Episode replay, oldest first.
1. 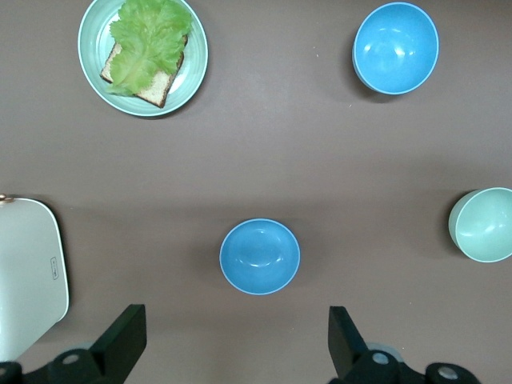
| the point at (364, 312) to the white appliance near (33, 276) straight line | 57.1 centimetres. |
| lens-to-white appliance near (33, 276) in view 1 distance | 46.0 centimetres. |
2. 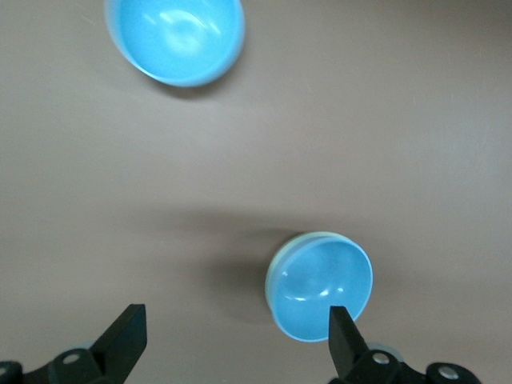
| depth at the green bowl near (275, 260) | 38.5 centimetres. |
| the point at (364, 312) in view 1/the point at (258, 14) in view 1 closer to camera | The point at (258, 14) in view 1. |
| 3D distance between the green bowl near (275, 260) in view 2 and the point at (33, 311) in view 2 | 31.4 centimetres. |
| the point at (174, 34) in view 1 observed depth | 47.3 centimetres. |
